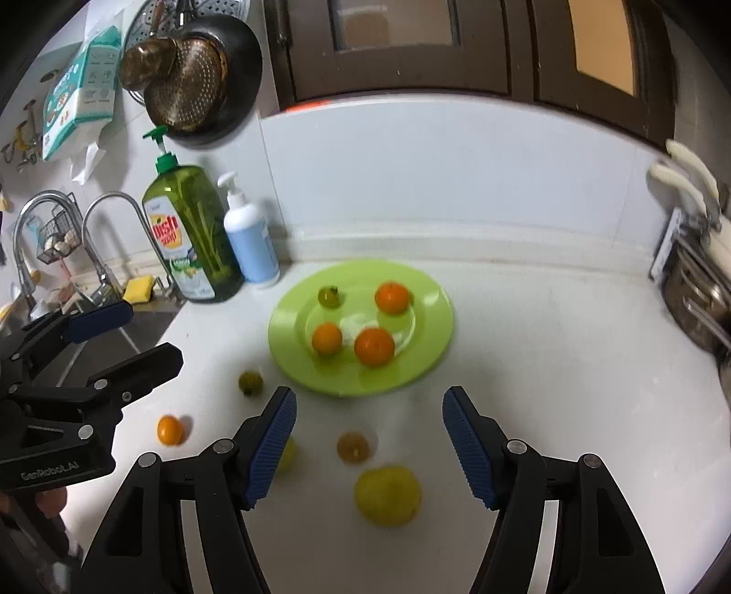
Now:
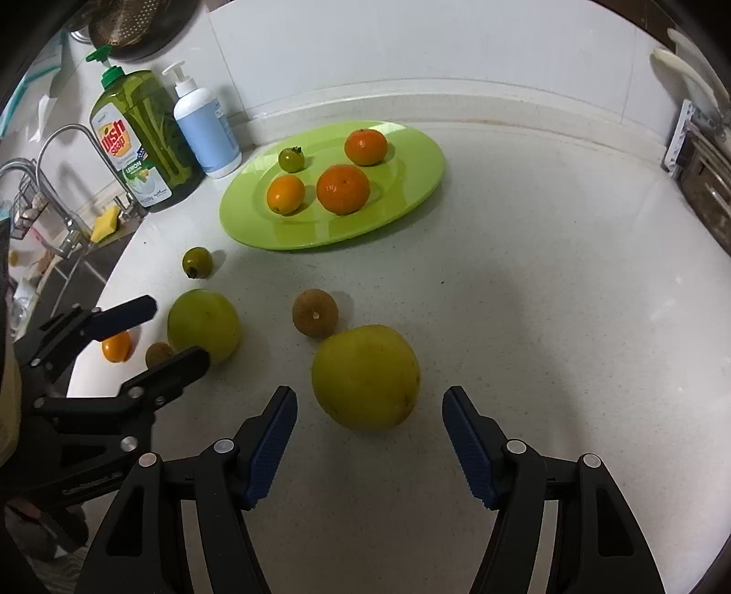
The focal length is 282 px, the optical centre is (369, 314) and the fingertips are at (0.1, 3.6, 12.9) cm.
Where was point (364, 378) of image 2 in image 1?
[390, 500]
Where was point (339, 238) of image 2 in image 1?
[371, 391]
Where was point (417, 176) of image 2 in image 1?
[432, 331]
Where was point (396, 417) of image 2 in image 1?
[406, 519]
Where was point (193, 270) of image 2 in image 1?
[249, 390]
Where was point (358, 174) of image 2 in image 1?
[387, 336]
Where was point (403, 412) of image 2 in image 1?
[411, 516]
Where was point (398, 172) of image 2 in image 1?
[417, 322]
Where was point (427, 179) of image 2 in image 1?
[440, 338]
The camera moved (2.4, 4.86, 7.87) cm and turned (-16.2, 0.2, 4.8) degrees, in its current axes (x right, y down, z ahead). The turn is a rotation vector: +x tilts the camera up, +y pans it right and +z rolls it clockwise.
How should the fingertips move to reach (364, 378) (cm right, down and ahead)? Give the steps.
Match in image 1: (390, 500)
Lens distortion: too large to triangulate
Depth ~ 10.9 cm
Right of the camera = (x - centre x) * depth / focal length = (364 - 369) * 10.9 / 282 = -0.2 cm
Down from the camera = (y - centre y) * depth / focal length = (378 - 314) * 10.9 / 282 = 2.5 cm
Offset = (right, down, depth) - fingertips = (-0.2, 2.5, 10.9) - (0.1, 3.6, 12.9) = (-0.3, -1.1, -2.0) cm
Between the fingers? maybe
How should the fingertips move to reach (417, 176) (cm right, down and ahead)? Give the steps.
Match in image 1: (432, 331)
Lens distortion: too large to triangulate
Depth ~ 21.8 cm
Right of the camera ~ 4.1 cm
Down from the camera ~ -11.8 cm
Offset = (right, down, depth) - fingertips = (4.1, -11.8, 21.8) - (0.1, 3.6, 12.9) = (4.0, -15.4, 8.9) cm
Between the fingers? no
